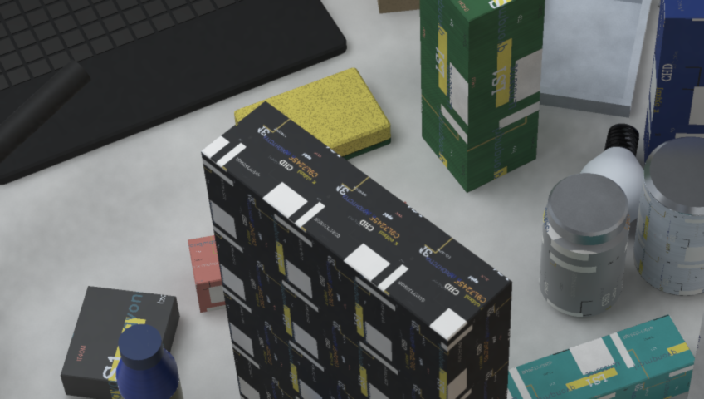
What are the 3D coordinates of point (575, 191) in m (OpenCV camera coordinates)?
(0.164, -0.006, 1.409)

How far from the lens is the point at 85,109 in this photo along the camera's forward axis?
5.260 feet

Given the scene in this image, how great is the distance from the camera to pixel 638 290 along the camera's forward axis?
1.483 m

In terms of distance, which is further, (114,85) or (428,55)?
(114,85)

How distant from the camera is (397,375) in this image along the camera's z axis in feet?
3.874

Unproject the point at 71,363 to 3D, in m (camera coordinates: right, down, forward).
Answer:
(-0.208, 0.122, 1.428)

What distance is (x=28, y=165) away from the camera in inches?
61.76

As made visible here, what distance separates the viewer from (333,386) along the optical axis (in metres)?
1.269

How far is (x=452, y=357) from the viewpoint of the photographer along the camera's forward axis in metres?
1.117

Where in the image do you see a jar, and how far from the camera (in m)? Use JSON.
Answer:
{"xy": [584, 244], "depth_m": 1.395}

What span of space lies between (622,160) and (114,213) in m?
0.408

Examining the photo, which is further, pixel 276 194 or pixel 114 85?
pixel 114 85

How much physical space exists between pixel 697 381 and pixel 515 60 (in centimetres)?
30.6

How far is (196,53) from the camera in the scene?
5.371 ft

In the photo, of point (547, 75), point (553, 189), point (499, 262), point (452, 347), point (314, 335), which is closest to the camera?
point (452, 347)

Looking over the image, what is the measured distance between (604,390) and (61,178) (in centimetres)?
48.8

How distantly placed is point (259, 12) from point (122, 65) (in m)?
0.128

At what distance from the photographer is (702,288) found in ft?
4.818

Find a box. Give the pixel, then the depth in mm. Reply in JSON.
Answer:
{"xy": [103, 333], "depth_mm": 1443}
